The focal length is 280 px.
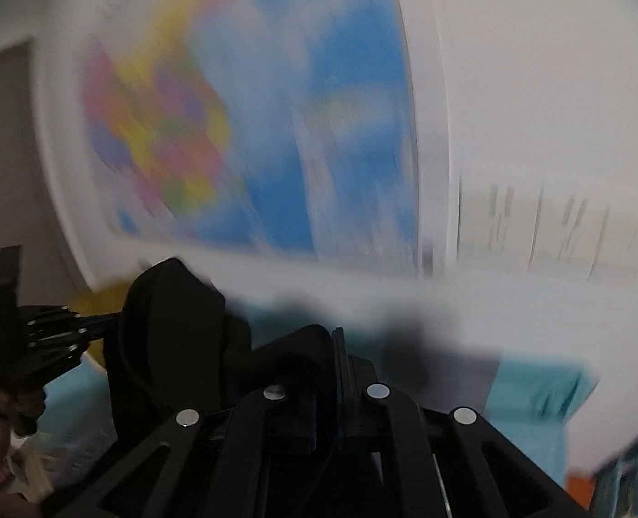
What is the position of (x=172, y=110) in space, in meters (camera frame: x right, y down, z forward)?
(-0.263, -0.270, 0.410)

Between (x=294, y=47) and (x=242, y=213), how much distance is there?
28.0 cm

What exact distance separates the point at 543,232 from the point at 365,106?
253mm

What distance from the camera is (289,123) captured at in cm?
33.9

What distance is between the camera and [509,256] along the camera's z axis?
291 millimetres

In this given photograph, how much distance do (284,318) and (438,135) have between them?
416 millimetres

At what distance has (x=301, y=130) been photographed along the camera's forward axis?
1.109ft

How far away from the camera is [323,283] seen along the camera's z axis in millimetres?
463

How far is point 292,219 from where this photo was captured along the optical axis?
1.395 feet

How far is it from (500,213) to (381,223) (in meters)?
0.15

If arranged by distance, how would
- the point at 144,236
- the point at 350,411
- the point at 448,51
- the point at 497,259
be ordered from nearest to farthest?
the point at 350,411, the point at 448,51, the point at 497,259, the point at 144,236

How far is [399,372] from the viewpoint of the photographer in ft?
1.41

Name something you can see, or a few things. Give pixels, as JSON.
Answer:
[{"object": "black garment", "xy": [175, 337]}]

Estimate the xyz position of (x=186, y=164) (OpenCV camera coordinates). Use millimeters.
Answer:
(-241, -174, 458)

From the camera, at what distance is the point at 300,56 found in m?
0.28

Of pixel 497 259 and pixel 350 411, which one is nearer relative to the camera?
pixel 350 411

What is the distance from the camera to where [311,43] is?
10.34 inches

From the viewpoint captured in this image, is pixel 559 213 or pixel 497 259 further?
pixel 497 259
